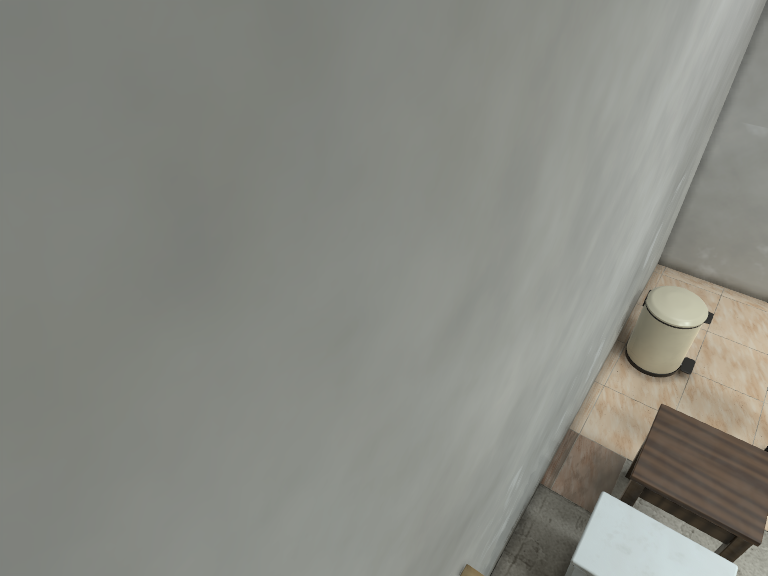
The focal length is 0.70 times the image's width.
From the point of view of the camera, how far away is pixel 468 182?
405 millimetres

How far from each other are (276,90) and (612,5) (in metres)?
0.455

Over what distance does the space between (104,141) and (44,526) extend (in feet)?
0.477

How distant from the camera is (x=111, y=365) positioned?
199 millimetres

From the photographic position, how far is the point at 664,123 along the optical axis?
1131mm

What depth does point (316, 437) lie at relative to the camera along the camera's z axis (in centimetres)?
36.1

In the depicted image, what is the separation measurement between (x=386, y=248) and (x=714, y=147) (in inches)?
109.69

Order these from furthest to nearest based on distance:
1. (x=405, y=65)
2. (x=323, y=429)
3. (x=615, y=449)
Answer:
(x=615, y=449) > (x=323, y=429) > (x=405, y=65)

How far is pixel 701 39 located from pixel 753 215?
1.923 meters

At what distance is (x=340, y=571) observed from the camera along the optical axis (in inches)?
20.27

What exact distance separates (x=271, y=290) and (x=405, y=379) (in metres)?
0.224

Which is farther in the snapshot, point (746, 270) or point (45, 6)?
point (746, 270)

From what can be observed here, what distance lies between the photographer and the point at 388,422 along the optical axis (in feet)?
1.523

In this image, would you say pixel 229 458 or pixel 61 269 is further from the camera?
pixel 229 458

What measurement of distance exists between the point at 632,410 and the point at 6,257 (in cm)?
261.4

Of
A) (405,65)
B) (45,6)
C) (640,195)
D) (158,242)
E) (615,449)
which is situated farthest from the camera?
(615,449)

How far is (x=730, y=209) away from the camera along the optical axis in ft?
8.787

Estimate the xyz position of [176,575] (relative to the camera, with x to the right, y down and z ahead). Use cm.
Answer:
(-11.1, 15.3, 28.8)

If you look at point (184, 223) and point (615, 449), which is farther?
point (615, 449)

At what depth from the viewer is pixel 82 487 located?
210mm

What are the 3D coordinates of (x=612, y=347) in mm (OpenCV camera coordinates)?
(1125, 293, 2663)

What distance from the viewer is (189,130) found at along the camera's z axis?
18.7cm

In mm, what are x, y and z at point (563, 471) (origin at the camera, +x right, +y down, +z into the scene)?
(734, 750, 2210)
